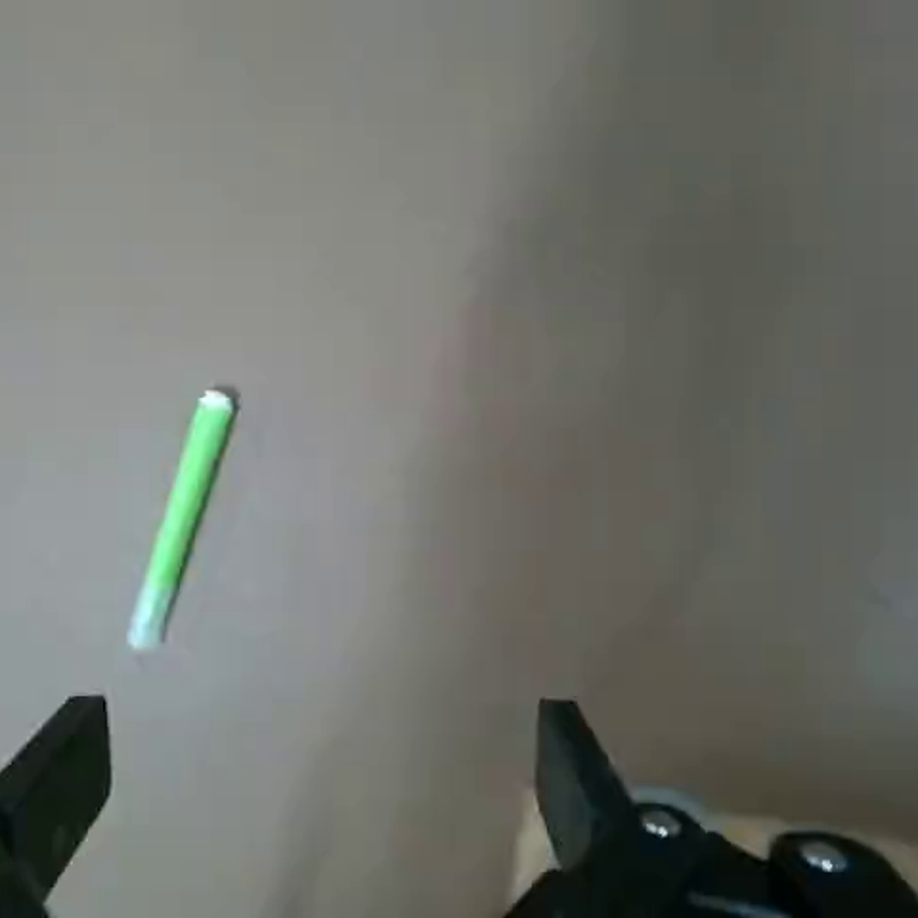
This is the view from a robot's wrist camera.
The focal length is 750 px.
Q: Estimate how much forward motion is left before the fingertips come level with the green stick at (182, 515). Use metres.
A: 0.184
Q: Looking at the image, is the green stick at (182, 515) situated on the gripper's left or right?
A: left
